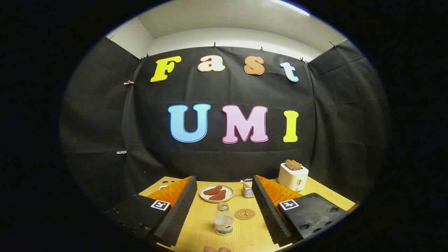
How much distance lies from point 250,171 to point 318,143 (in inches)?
29.52

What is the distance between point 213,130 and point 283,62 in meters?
1.04

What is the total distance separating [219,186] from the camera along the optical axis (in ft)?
2.10

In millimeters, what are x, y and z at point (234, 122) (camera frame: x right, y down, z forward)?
(51, -62, 779)

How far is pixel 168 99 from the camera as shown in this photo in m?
0.76

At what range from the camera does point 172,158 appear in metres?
0.74

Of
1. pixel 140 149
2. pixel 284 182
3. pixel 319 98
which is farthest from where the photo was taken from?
pixel 319 98

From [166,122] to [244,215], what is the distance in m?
0.80

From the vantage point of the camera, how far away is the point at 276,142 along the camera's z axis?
0.82 metres

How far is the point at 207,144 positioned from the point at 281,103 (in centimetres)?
67.3

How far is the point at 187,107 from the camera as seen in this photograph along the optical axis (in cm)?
76.2

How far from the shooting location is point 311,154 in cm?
88.8

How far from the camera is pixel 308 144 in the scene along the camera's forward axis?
0.88 metres

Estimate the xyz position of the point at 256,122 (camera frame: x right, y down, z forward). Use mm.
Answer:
(207, -62, 796)

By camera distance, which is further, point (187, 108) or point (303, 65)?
point (303, 65)

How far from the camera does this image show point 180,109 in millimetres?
751

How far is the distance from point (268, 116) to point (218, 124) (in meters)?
0.38

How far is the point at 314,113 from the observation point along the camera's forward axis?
891mm

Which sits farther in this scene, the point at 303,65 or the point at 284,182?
the point at 303,65

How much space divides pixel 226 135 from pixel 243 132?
0.12 metres

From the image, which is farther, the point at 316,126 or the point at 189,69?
the point at 316,126

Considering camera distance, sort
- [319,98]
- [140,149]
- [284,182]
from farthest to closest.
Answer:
[319,98] > [140,149] > [284,182]

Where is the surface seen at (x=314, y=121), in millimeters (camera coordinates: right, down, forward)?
(857, -105, 888)
